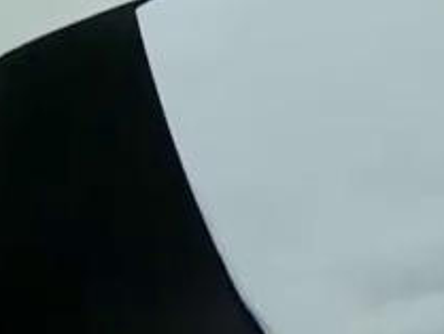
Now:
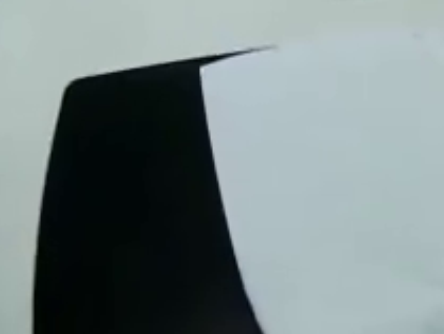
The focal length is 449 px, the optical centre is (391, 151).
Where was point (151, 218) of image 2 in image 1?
[92, 174]
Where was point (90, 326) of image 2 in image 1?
[34, 321]
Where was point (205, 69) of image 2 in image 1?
[141, 9]
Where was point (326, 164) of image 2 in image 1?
[291, 75]
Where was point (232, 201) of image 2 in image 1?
[184, 134]
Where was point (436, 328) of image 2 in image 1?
out of view
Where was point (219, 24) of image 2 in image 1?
out of view
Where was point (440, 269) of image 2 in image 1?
out of view
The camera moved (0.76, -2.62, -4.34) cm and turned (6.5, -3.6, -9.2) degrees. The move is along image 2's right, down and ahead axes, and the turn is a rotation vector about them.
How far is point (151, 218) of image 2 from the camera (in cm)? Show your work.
Same point in image 1: (92, 174)
Lens distortion: too large to triangulate
Depth by eye: about 20.9 cm
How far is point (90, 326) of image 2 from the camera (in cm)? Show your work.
Same point in image 1: (34, 321)
Lens distortion: too large to triangulate
Depth by eye: about 15.8 cm
